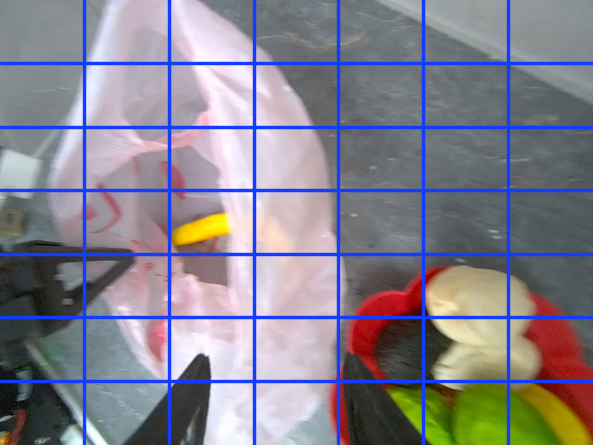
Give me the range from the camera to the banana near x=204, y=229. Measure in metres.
about 0.318 m
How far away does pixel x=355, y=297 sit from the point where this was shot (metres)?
about 0.324 m
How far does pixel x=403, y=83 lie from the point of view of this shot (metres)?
about 0.381 m
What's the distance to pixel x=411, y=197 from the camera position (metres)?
about 0.346 m
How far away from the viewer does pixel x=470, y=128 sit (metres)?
about 0.361 m
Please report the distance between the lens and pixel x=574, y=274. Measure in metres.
about 0.318 m
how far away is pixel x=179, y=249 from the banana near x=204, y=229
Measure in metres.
about 0.062 m
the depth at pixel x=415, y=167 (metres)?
about 0.354 m
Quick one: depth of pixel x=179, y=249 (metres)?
about 0.347 m
